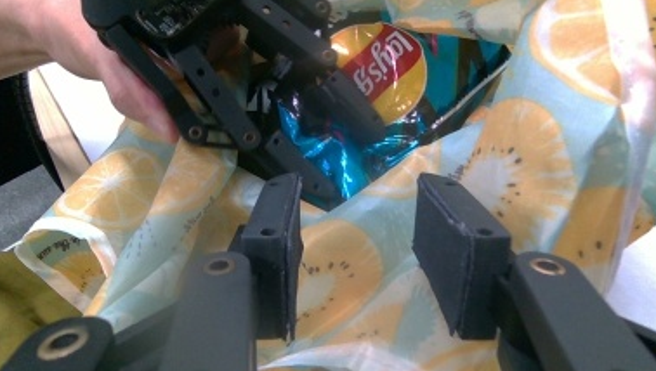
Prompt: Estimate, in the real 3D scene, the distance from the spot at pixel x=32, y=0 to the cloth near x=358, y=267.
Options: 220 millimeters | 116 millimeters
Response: 220 millimeters

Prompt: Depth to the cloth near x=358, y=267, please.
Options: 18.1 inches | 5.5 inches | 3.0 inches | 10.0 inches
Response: 5.5 inches

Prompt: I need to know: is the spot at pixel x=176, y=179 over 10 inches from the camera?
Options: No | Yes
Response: No

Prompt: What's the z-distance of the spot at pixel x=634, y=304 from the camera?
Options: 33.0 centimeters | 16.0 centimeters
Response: 16.0 centimeters

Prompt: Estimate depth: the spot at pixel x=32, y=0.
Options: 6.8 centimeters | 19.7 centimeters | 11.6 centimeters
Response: 19.7 centimeters

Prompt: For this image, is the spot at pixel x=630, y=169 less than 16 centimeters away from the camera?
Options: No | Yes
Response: Yes

